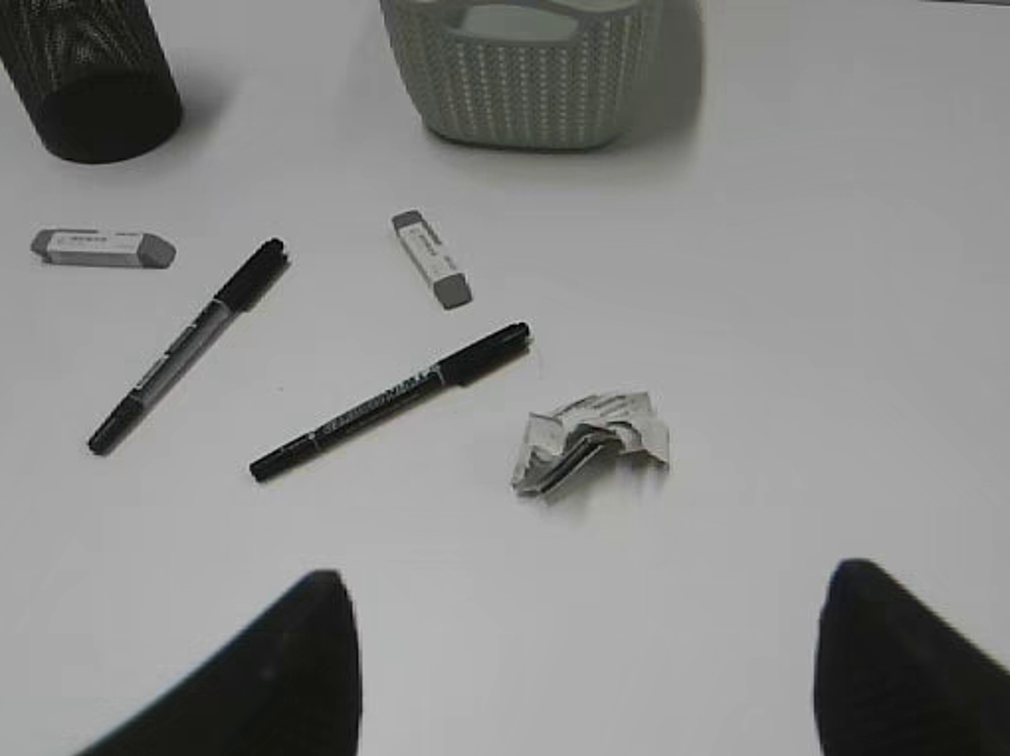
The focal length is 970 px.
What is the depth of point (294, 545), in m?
0.390
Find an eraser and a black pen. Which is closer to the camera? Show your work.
Eraser: pixel (416, 236), depth ≈ 49.0 cm
Black pen: pixel (474, 361), depth ≈ 44.2 cm
Compare the depths: 44.2 < 49.0
Answer: black pen
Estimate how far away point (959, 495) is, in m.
0.414
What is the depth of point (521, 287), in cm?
48.5
